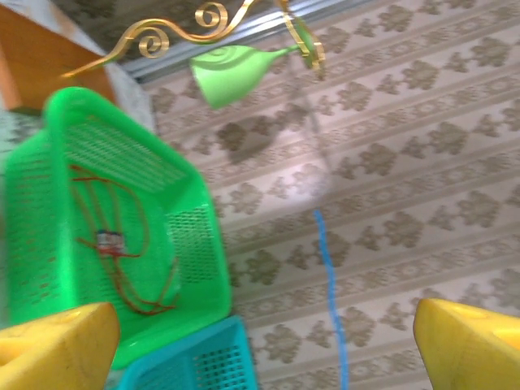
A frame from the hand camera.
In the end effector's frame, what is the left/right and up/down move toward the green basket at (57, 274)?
14.8cm to the left; 7.6cm down
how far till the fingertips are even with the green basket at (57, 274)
~11.3cm
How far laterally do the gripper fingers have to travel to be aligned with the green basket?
14.8cm to the left
